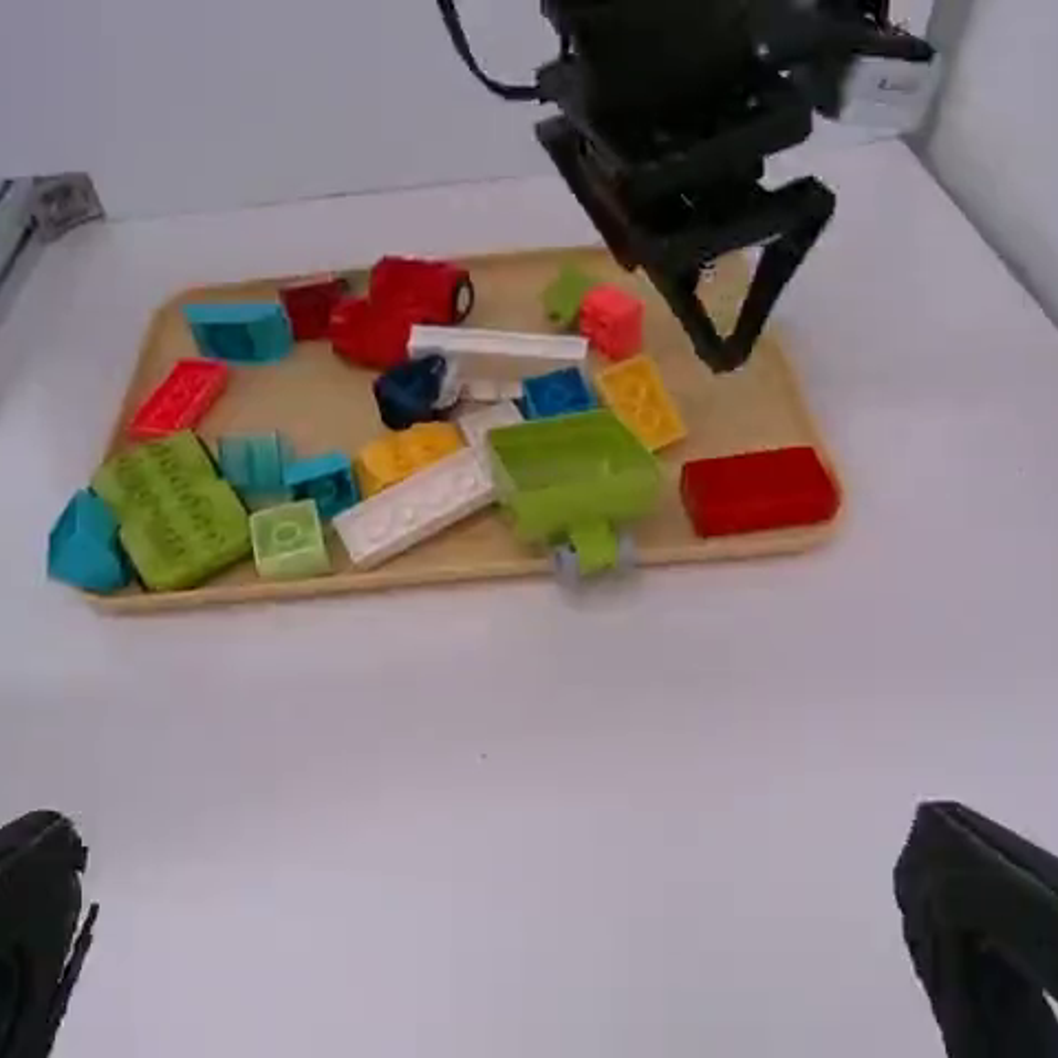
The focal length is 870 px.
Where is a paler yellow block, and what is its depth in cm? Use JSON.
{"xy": [386, 461], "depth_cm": 43.8}
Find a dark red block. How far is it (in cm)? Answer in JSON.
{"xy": [759, 490], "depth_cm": 40.2}
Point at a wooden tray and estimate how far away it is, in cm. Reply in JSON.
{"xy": [314, 397], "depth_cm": 50.6}
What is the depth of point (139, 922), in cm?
31.7
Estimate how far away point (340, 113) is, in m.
0.633
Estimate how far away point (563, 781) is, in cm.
34.1
